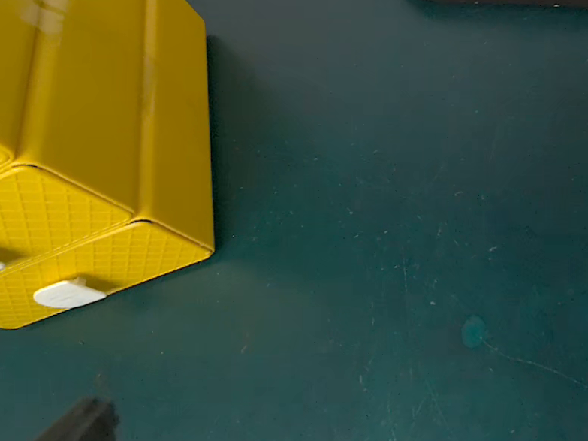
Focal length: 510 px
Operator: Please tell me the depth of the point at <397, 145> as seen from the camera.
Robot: roughly 33cm
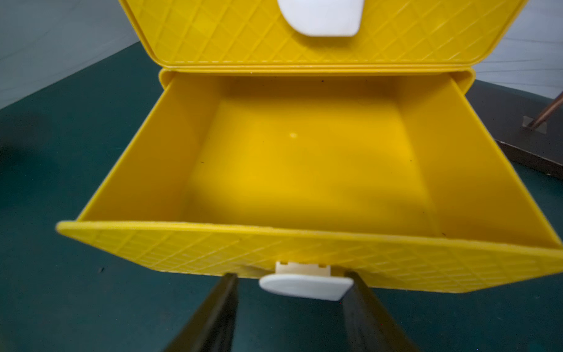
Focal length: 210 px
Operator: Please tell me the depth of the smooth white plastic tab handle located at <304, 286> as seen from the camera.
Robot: roughly 9cm
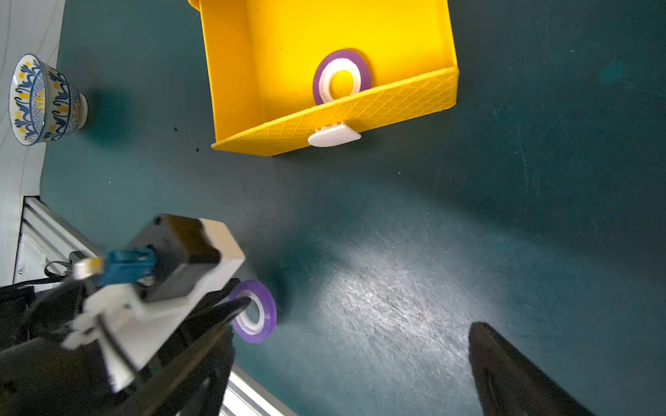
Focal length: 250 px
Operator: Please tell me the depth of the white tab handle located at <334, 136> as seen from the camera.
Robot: roughly 19cm
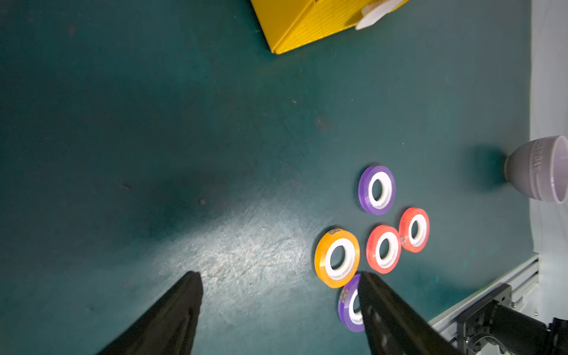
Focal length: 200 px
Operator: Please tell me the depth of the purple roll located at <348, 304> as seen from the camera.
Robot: roughly 21cm
